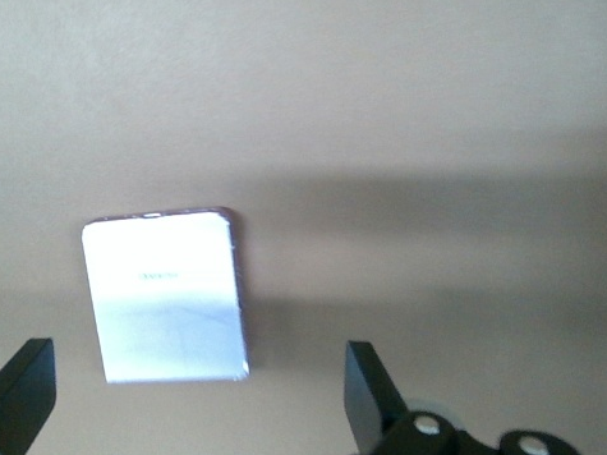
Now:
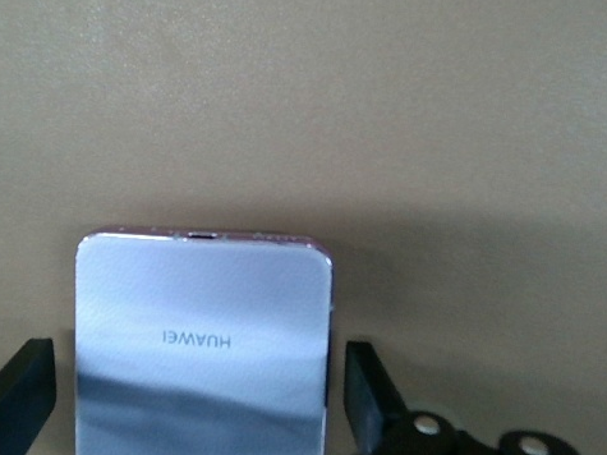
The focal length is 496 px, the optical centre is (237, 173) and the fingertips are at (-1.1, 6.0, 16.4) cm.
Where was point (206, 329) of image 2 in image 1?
[163, 270]
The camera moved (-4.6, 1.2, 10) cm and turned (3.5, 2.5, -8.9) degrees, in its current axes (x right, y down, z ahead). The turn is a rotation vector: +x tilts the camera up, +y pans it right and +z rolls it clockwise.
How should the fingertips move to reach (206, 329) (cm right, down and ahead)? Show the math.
Same point in image 1: (163, 270)
Lens distortion: small
With the camera's turn undone = (163, 270) rotated by (-3.5, -2.5, 8.9) degrees = (123, 288)
Disparity in x = 123 − 206 = -83 px
Pixels from centre = 123 − 237 = -114 px
Depth = (focal length × move right − pixels from centre × move ahead) / disparity = (496 × (-4.6) − (-114) × 10) / (-83) = (-2281.6 − (-1140)) / (-83) = -1141.6 / (-83) = 13.8 cm
Right of the camera = (x − centre x) × depth / focal length = (206 − 237) × 13.8 / 496 = -0.9 cm
Down from the camera = (y − centre y) × depth / focal length = (329 − 173) × 13.8 / 496 = 4.3 cm
From the fingertips = (right, down, depth) − fingertips = (-0.9, 4.3, 13.8) − (-1.1, 6.0, 16.4) = (0.2, -1.7, -2.6) cm
If I closed now, would that point be between the fingertips? no
